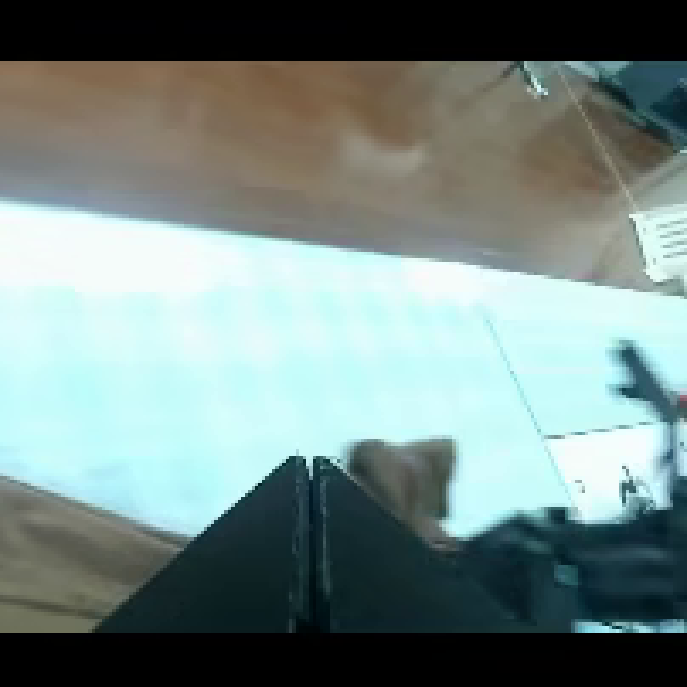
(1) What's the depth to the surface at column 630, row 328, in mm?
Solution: 1479
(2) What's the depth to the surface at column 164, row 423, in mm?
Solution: 629
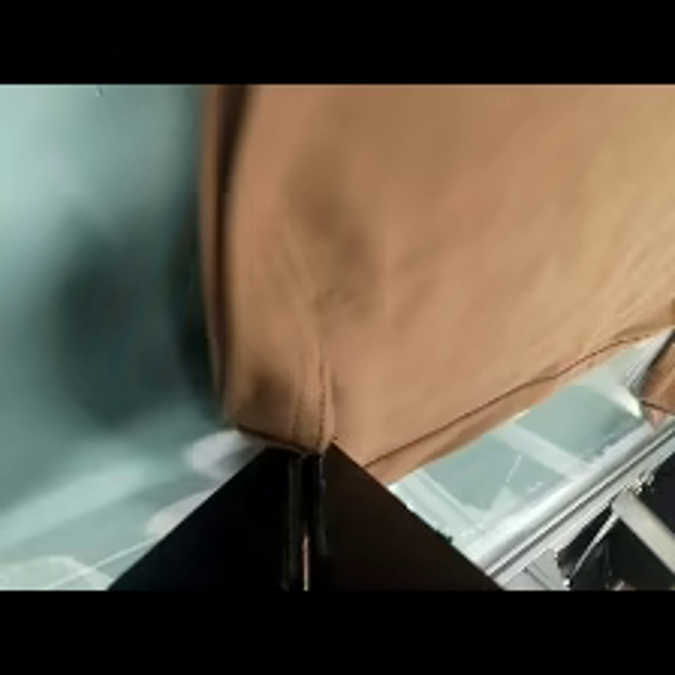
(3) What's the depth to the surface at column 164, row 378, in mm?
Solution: 140
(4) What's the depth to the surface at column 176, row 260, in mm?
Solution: 125
